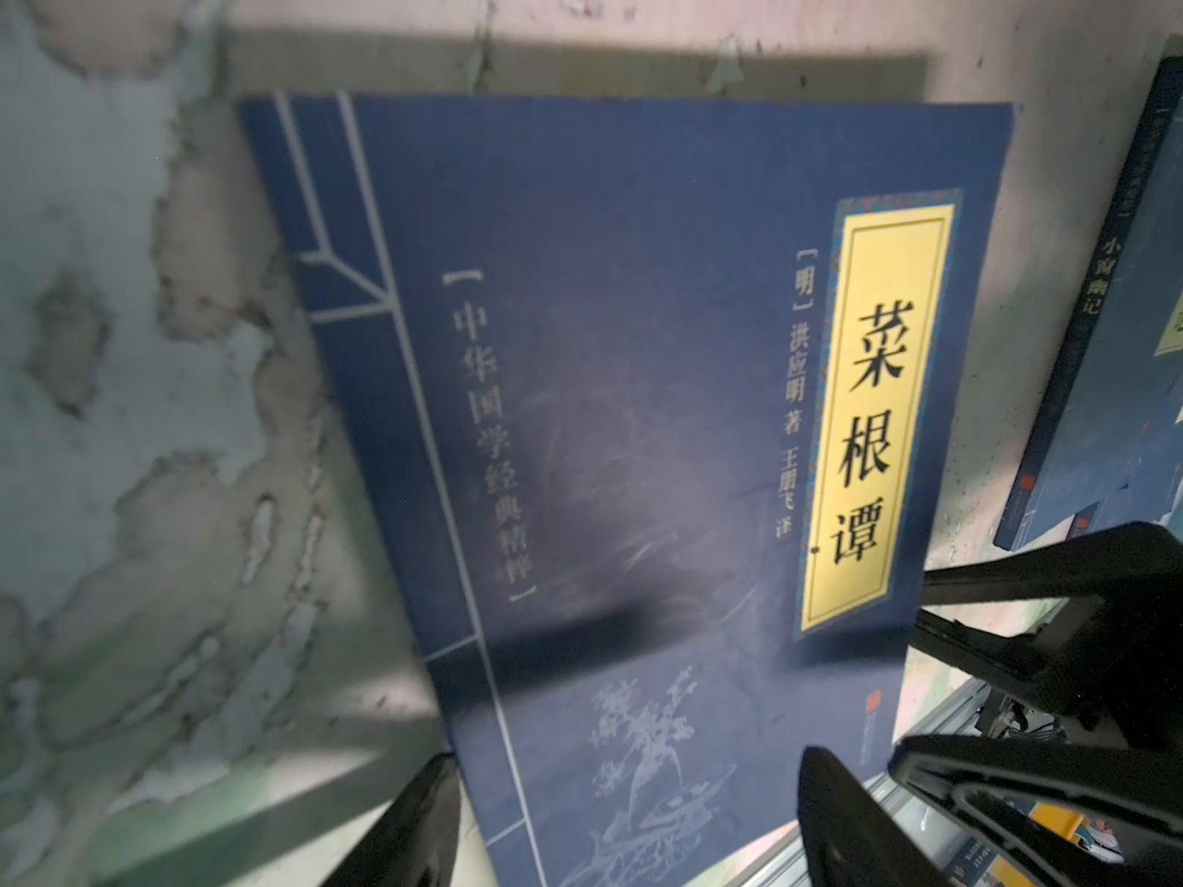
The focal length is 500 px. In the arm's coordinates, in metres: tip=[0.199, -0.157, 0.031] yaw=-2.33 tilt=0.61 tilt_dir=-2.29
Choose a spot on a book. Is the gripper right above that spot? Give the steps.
Book: pixel (640, 309)
Spot straight below the gripper: (593, 731)
Gap right in the image: about 0.011 m
Gap up in the image: about 0.077 m
Image right, in the arm's axes = (cos(yaw), sin(yaw)) = (cos(-2.33), sin(-2.33)) = (-0.688, -0.725)
Image up, in the arm's axes = (-sin(yaw), cos(yaw)) = (0.725, -0.688)
Move = gap right * image right + gap up * image up = 0.011 * (-0.688, -0.725) + 0.077 * (0.725, -0.688) = (0.048, -0.061) m
New position = tip + move = (0.199, -0.157) + (0.048, -0.061) = (0.247, -0.218) m
Length of the move = sqrt(0.048^2 + (-0.061)^2) = 0.078 m
Lined up (within 0.02 m)? 0.078 >= 0.02, so no
